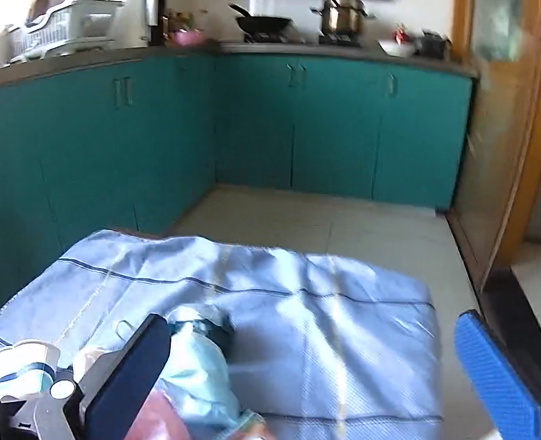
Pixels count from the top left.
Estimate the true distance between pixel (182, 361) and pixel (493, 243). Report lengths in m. 1.187 meters.
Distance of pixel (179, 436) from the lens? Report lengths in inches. 7.3 inches.
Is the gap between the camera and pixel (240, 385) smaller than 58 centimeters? Yes.
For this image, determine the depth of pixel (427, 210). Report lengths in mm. 1703 millimeters.
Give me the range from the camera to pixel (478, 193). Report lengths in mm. 1266 millimeters.
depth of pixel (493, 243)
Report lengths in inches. 41.3 inches.
